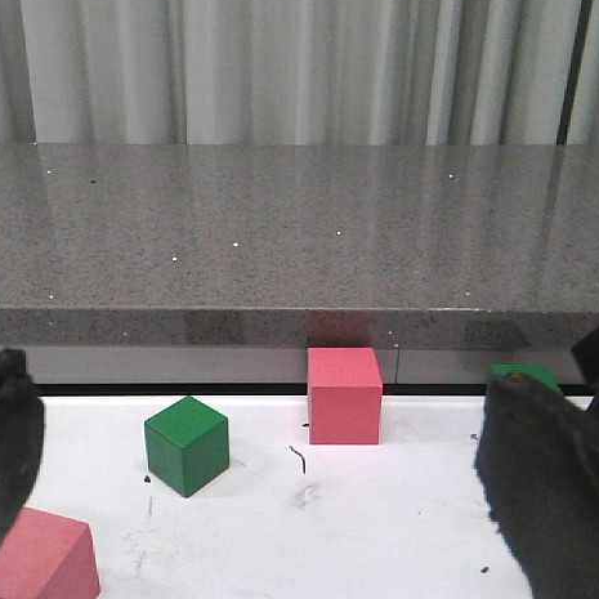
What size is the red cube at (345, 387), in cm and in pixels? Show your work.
Physical size ≈ 8.1 cm
Opposite edges: (345, 348), (345, 443)
Size in the image = 443 − 348 = 95 px
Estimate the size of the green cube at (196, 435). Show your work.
Physical size ≈ 7.4 cm
Opposite edges: (151, 470), (224, 416)
Size in the image = √((224 − 151)² + (470 − 416)²) = 91 px
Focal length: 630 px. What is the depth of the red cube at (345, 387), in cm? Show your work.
Distance = focal length × physical size ÷ size in the image = 630 × 8.1 ÷ 95 = 53.7 cm
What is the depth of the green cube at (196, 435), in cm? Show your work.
Distance = focal length × physical size ÷ size in the image = 630 × 7.4 ÷ 91 = 51.2 cm
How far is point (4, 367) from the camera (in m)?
0.085
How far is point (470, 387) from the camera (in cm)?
60.3
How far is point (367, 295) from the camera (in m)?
0.589
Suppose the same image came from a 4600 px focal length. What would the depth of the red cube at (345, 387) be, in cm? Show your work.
Distance = focal length × physical size ÷ size in the image = 4600 × 8.1 ÷ 95 = 392.2 cm
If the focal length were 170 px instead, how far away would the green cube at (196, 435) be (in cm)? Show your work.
Distance = focal length × physical size ÷ size in the image = 170 × 7.4 ÷ 91 = 13.8 cm
